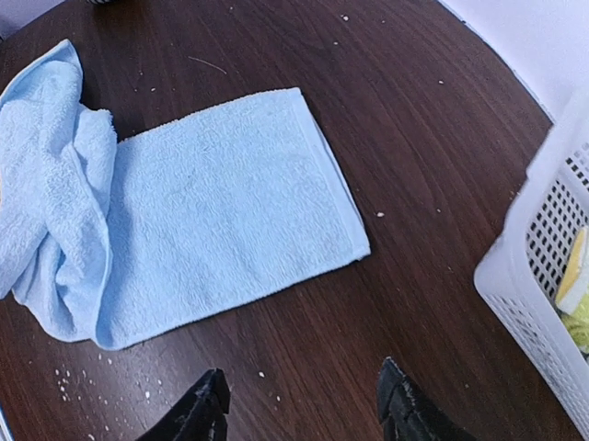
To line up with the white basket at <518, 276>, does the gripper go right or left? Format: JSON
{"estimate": "right"}
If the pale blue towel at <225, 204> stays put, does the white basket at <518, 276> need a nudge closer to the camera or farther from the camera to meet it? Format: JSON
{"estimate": "farther"}
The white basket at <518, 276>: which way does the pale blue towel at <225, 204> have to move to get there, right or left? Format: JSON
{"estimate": "right"}
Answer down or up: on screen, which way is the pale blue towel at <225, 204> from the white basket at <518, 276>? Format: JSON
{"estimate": "up"}
